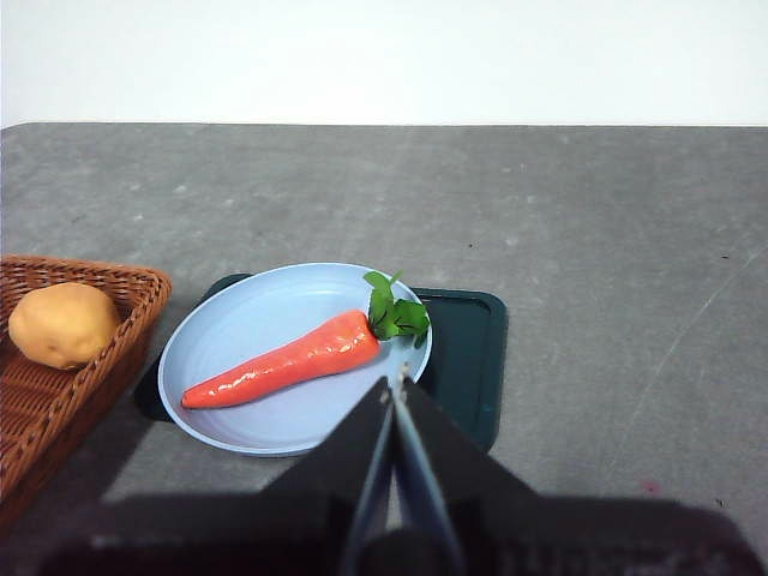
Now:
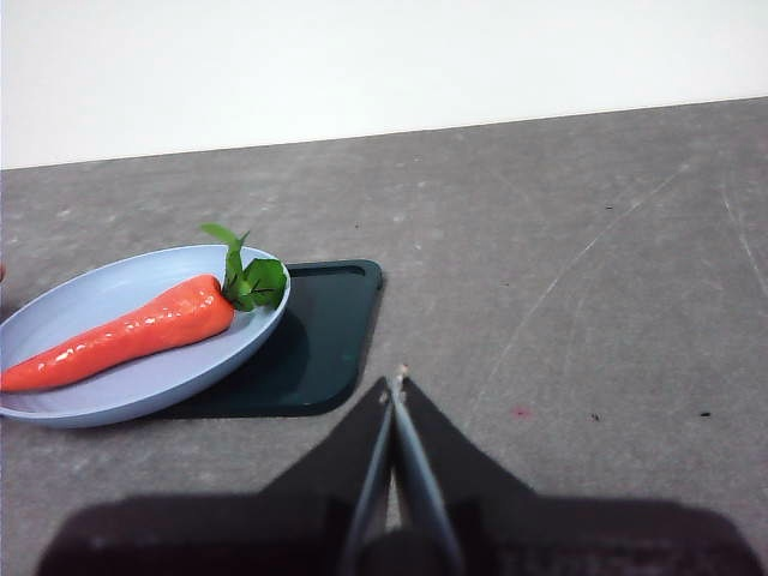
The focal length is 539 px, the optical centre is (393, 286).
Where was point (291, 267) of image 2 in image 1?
[417, 294]
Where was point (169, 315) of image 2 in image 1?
[328, 350]
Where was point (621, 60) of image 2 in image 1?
[743, 77]
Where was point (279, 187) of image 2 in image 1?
[386, 184]
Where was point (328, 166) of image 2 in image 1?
[432, 162]
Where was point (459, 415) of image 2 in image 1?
[594, 483]
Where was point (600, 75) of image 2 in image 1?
[719, 89]
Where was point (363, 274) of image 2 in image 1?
[488, 311]
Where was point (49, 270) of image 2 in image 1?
[183, 259]
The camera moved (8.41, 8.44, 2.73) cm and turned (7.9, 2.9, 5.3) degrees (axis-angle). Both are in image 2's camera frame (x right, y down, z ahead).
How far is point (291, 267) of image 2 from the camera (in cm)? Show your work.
Match in image 1: (417, 294)
Lens distortion: small
With the camera's turn undone = (417, 294) rotated by (-7.9, -2.9, -5.3) degrees = (394, 368)
Shift in x = 394 - 291 = 103 px
Pixels from centre = 394 - 393 = 1 px
Depth = (focal length * move right - pixels from centre * move ahead) / shift = (539 * 8.41 - 1 * 2.73) / 103 = (4532.99 - 2.73) / 103 = 4530.26 / 103 = 44.0 cm
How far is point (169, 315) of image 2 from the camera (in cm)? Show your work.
Match in image 1: (328, 350)
Lens distortion: small
With the camera's turn undone = (328, 350) rotated by (-7.9, -2.9, -5.3) degrees = (308, 435)
Shift in x = 308 - 169 = 139 px
Pixels from centre = 308 - 393 = -85 px
Depth = (focal length * move right - pixels from centre * move ahead) / shift = (539 * 8.41 - (-85) * 2.73) / 139 = (4532.99 - (-232.05)) / 139 = 4765.04 / 139 = 34.3 cm
